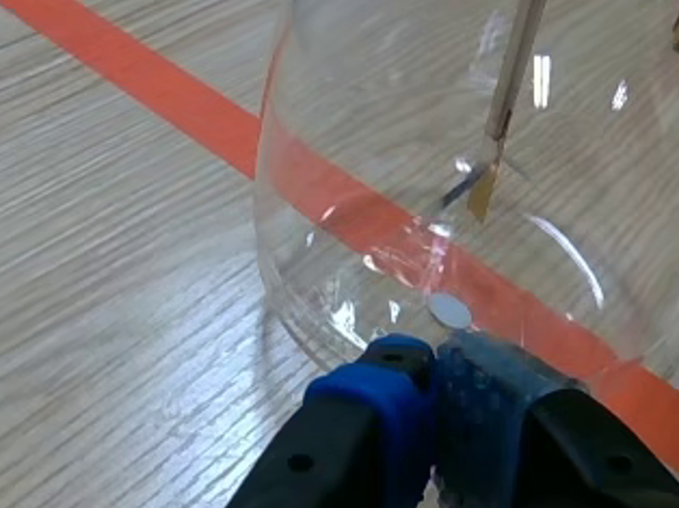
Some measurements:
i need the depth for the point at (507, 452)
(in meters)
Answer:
0.100 meters.
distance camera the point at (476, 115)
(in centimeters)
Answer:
14.1 centimeters.
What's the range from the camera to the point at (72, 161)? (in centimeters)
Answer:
23.1 centimeters.
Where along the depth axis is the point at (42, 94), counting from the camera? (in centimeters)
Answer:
25.1 centimeters.
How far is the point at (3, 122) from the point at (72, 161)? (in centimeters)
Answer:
2.7 centimeters.
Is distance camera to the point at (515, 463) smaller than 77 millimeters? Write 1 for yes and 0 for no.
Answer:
0
